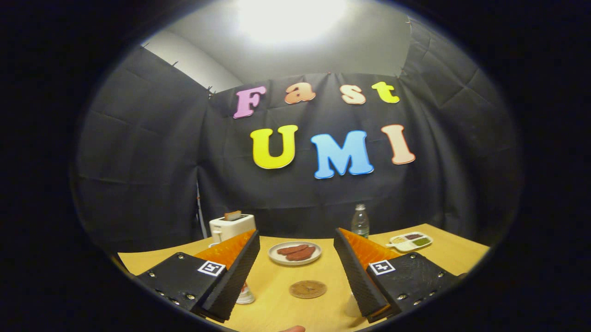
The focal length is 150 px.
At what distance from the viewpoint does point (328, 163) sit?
2.376 feet

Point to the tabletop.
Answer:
(277,309)

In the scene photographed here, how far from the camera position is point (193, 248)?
0.42 m

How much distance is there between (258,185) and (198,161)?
0.53 m

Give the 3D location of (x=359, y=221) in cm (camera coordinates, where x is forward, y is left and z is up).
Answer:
(45.4, -19.7, -19.0)

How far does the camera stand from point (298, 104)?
30.85 inches

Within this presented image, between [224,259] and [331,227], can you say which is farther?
[331,227]

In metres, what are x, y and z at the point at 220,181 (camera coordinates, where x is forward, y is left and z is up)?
(0.830, 0.488, -0.069)

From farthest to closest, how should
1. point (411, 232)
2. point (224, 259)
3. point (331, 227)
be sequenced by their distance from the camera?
1. point (331, 227)
2. point (411, 232)
3. point (224, 259)

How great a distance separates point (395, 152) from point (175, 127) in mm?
1313

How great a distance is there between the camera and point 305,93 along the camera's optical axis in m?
0.78

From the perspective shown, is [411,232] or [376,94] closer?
[411,232]

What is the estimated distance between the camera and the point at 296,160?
0.76m

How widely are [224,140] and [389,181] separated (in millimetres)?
988

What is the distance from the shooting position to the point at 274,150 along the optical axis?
2.581 feet

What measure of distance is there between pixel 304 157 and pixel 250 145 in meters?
0.32

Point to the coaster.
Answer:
(308, 289)

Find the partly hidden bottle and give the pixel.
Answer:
(244, 295)

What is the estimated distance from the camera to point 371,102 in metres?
0.71

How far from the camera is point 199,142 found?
897 millimetres
